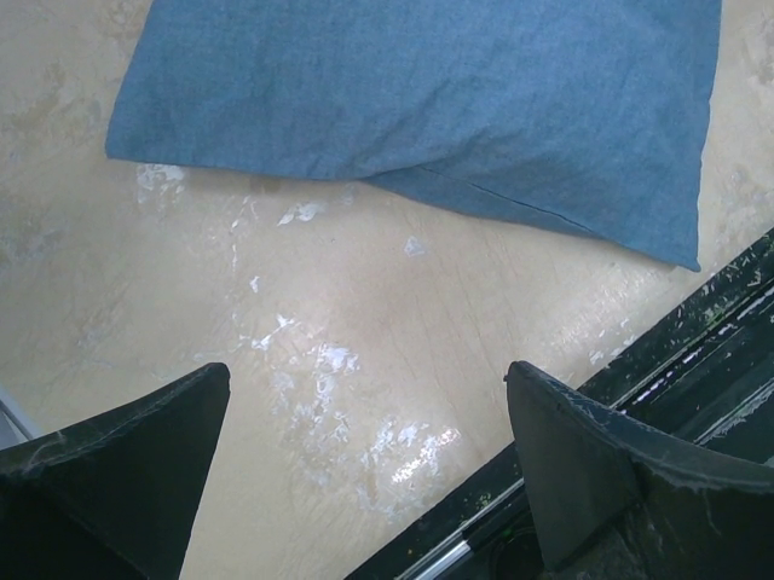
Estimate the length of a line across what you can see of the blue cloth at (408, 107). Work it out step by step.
True span ≈ 42.0 cm
Endpoints: (124, 83), (706, 134)
Span in the image = √((706 − 124)² + (134 − 83)²) = 584 px
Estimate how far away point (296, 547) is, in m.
0.395
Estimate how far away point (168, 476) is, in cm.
10.7
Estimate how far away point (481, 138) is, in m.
0.307
